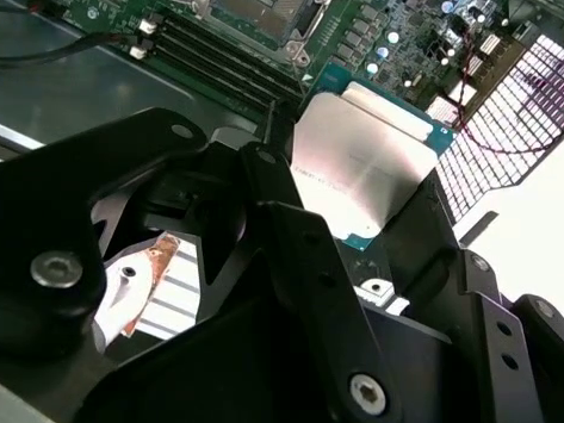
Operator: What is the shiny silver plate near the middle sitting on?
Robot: The silver plate is on a blue-green board.
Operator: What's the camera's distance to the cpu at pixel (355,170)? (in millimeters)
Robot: 147 mm
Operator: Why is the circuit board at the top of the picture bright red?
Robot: It isn't red; it's green.
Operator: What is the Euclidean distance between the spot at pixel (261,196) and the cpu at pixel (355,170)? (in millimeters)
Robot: 55 mm
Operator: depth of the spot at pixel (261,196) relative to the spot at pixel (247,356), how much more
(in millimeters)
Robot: 28 mm
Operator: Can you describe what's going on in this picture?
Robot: Black mechanical gripper parts with metal screws fill much of the view, close to the camera. Beyond them is the inside of some electronic equipment, with a green circuit board, dark slots and thin wires. A shiny silver plate on a blue-green board sits near the gripper.
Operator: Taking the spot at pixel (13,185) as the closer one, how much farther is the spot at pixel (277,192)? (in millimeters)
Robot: 26 mm
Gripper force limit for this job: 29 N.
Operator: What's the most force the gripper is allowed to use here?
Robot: The gripper force limit is 29 N.
